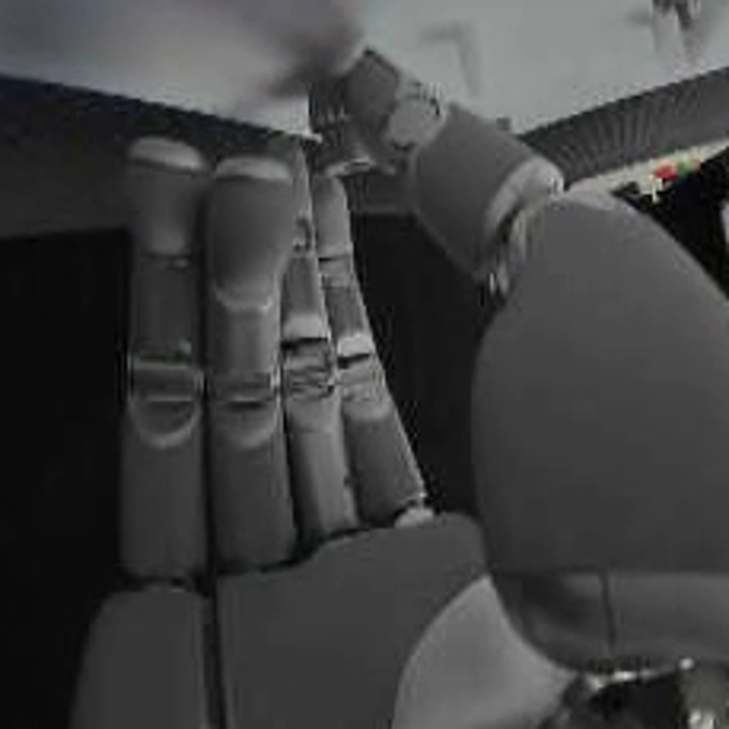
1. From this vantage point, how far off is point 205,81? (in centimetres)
10.2 centimetres
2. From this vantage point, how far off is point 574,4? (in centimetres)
9.6 centimetres
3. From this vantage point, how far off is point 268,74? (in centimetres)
10.8 centimetres
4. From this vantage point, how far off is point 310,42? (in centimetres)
9.8 centimetres
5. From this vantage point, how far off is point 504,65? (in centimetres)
13.3 centimetres
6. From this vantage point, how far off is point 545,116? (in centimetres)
20.4 centimetres
